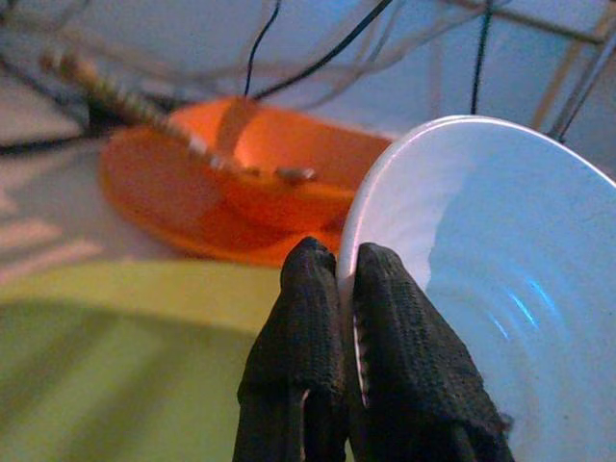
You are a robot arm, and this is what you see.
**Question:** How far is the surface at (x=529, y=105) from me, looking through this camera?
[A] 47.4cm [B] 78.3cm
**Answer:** [A] 47.4cm

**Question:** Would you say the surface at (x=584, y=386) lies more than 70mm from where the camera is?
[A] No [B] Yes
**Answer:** [B] Yes

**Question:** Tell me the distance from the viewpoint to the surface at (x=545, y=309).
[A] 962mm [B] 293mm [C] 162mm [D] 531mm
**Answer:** [C] 162mm

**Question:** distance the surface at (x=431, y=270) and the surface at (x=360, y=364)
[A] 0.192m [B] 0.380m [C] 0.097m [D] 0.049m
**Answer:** [C] 0.097m

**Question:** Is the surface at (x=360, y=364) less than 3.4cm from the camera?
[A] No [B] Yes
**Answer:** [A] No

